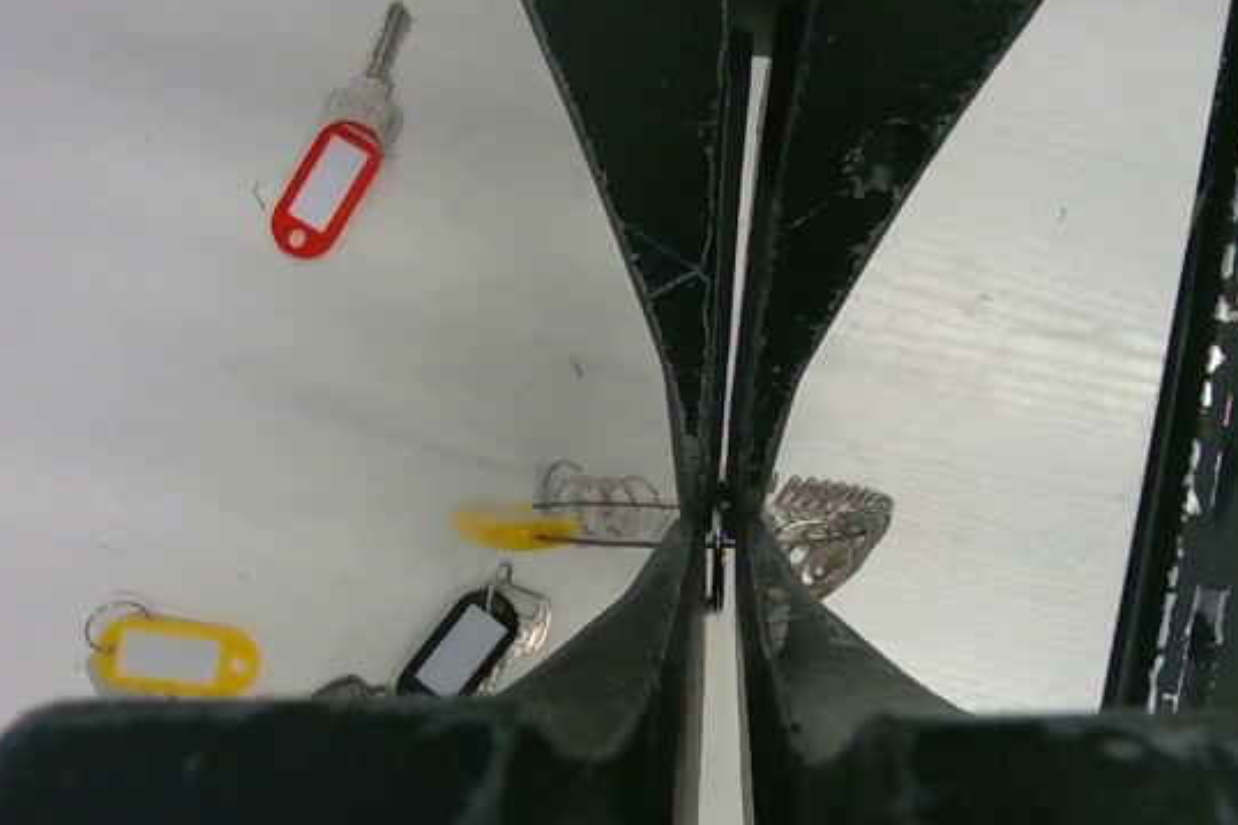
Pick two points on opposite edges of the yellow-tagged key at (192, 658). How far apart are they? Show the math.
Actual span ≈ 4.9 cm
Edges: (98, 649), (258, 665)
Span in pixels = sqrt((258 - 98)^2 + (665 - 649)^2) = 161 px
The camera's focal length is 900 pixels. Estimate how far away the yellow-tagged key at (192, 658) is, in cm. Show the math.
Distance = focal length * actual span / span in pixels = 900 * 4.9 / 161 = 27.4 cm
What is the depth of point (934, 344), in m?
0.30
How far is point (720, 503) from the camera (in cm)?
14.3
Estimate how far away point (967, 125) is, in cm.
30.3
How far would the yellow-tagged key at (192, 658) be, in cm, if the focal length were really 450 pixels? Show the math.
Distance = focal length * actual span / span in pixels = 450 * 4.9 / 161 = 13.7 cm
